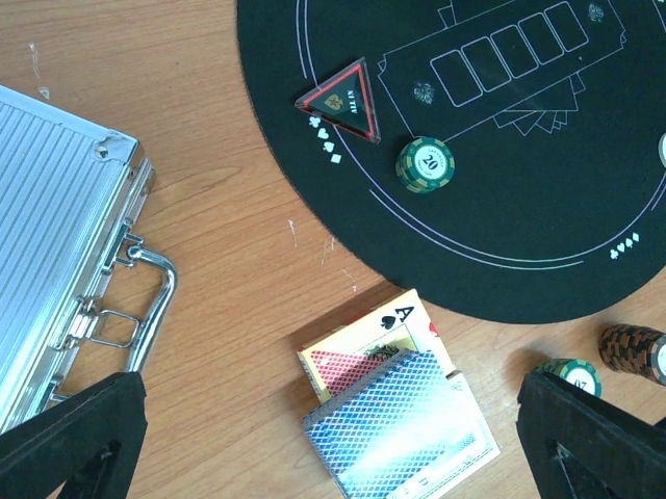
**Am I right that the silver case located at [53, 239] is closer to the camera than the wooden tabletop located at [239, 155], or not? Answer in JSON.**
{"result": true}

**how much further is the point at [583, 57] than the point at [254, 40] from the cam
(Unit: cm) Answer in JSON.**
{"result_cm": 8.1}

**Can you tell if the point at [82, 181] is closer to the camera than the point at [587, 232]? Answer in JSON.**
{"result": true}

